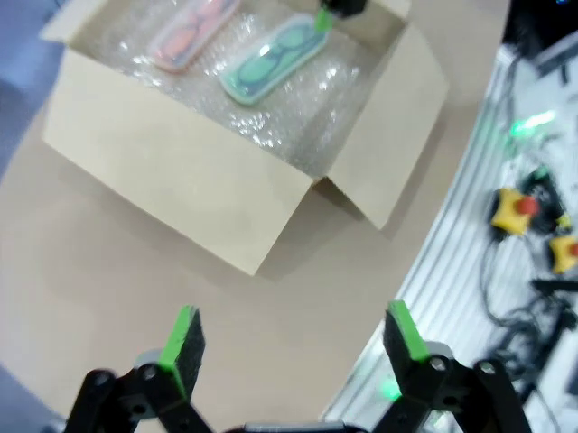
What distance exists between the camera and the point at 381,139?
34.5 centimetres

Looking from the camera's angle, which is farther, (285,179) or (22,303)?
(22,303)

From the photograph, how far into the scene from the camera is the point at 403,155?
0.378 m

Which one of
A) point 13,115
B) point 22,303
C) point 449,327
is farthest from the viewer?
point 13,115

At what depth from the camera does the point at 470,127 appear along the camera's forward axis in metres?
0.461

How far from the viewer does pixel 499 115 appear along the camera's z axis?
0.654 meters

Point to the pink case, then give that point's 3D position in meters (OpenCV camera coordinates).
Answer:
[184,37], at (-0.141, -0.250, 0.381)

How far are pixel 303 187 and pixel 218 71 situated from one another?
22.1cm

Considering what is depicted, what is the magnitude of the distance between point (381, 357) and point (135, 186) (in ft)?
1.665

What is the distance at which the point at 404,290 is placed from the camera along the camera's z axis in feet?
1.912

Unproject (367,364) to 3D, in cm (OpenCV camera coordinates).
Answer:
(14.6, 26.7, 55.7)

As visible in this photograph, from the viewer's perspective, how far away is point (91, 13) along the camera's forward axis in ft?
1.001

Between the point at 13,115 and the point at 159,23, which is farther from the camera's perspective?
the point at 13,115

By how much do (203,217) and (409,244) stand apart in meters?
0.278

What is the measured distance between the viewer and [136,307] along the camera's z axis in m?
0.382

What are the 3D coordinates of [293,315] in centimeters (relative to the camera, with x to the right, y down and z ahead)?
(0.7, 12.1, 40.9)

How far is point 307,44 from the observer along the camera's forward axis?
39.3 centimetres

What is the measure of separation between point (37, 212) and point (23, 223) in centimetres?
3.3

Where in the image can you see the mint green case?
[274,58]
